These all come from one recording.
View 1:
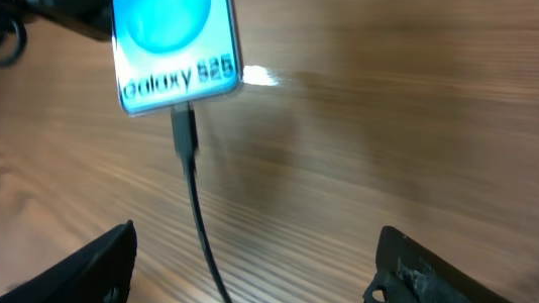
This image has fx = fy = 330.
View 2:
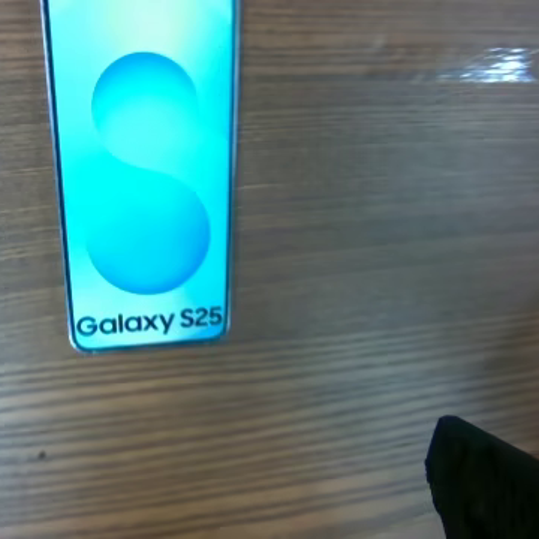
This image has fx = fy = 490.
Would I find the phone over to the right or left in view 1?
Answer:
left
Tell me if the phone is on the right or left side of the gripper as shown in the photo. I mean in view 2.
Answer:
left
